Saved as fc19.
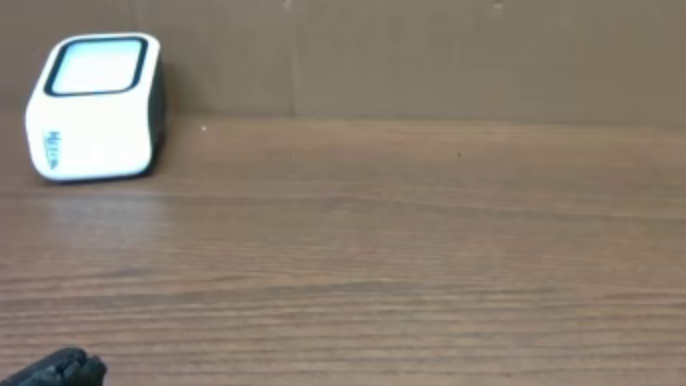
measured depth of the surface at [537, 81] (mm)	591
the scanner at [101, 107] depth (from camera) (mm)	530
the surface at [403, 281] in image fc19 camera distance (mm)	411
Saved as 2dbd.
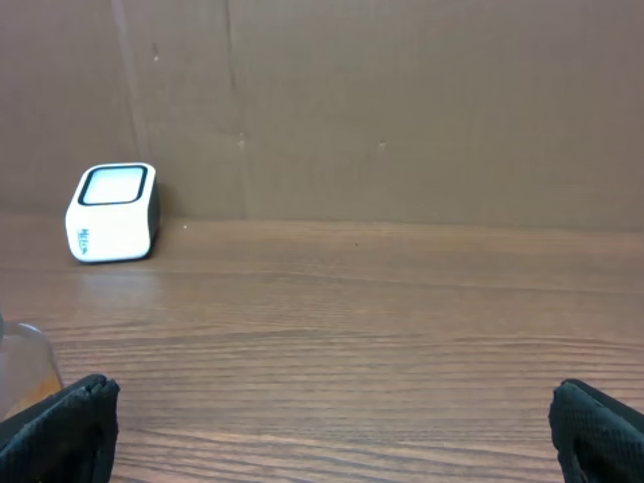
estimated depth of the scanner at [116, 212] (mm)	513
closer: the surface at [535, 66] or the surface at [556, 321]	surface at [556, 321]
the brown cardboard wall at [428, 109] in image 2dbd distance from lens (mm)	552
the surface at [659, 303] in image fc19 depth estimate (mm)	371
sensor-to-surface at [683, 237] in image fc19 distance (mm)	427
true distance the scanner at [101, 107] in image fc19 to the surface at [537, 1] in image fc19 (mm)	374
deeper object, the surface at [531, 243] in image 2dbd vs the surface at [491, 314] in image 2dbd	surface at [531, 243] in image 2dbd
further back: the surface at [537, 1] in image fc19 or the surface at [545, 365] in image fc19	surface at [537, 1] in image fc19
